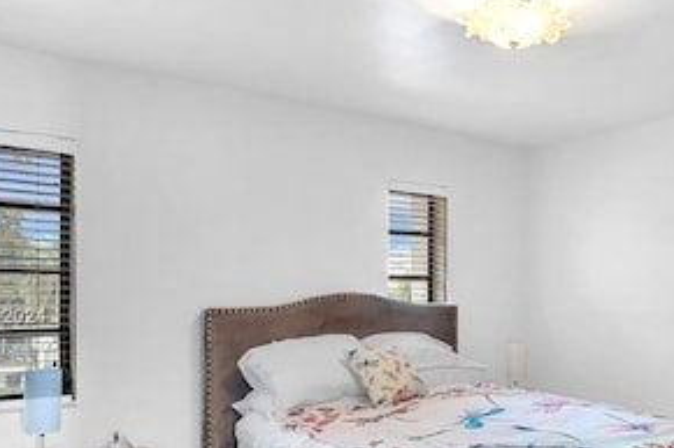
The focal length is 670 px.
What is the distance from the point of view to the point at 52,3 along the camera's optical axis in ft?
10.7

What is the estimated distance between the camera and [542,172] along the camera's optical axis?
535cm

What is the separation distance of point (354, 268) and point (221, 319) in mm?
979

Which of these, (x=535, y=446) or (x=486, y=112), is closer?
(x=535, y=446)

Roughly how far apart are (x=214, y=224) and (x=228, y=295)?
0.42 metres

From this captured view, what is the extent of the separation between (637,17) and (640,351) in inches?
95.5

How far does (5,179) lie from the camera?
3788 millimetres

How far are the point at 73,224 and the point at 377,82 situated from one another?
175 centimetres

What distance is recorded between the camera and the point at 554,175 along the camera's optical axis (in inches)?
206

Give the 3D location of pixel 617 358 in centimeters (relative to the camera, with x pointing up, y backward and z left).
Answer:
(-95, -447, -200)

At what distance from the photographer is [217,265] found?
415cm

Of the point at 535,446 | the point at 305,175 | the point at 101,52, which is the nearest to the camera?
the point at 535,446

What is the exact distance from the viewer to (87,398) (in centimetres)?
374

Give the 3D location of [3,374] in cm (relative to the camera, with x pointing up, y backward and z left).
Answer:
(-77, -367, 157)

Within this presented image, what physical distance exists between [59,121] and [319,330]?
5.70 feet

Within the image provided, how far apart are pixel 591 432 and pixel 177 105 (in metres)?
2.87

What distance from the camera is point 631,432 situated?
264 cm

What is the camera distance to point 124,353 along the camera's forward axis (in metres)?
3.85

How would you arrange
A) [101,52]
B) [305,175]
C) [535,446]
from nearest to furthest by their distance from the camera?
[535,446]
[101,52]
[305,175]

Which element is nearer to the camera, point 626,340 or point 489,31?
point 489,31

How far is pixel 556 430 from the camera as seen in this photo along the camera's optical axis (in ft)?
8.99

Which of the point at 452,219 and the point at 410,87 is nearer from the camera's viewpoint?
the point at 410,87

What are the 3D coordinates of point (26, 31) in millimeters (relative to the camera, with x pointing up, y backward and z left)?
(833, -3603, 1332)
